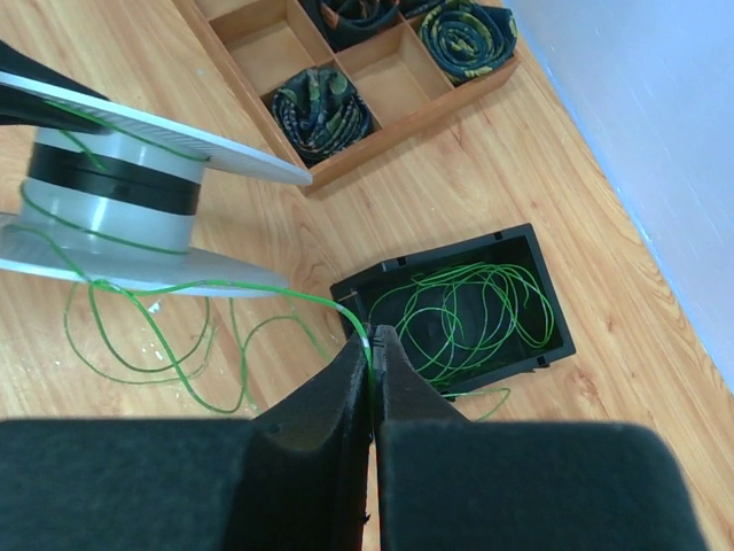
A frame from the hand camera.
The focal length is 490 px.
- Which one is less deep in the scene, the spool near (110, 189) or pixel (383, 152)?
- The closer one is the spool near (110, 189).
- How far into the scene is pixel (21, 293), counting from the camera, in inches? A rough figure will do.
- 17 in.
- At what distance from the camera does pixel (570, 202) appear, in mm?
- 526 mm.
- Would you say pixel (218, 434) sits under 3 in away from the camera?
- yes
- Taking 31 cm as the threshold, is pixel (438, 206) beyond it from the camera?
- yes
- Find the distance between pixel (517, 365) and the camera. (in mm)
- About 402 mm from the camera.
